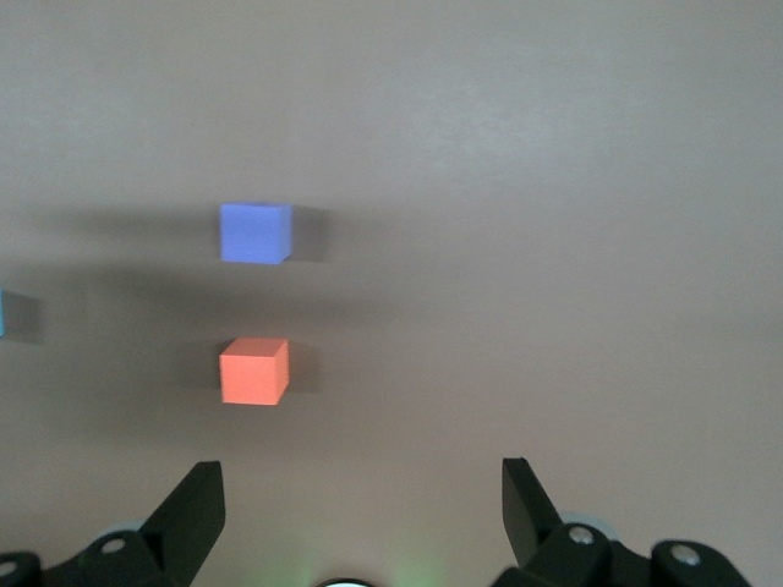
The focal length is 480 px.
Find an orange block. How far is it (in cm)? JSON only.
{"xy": [253, 371], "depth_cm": 53.4}
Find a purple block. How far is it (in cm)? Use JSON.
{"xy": [256, 232], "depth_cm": 49.0}
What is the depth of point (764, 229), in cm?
52.9
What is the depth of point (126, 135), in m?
0.53
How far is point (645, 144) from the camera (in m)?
0.51
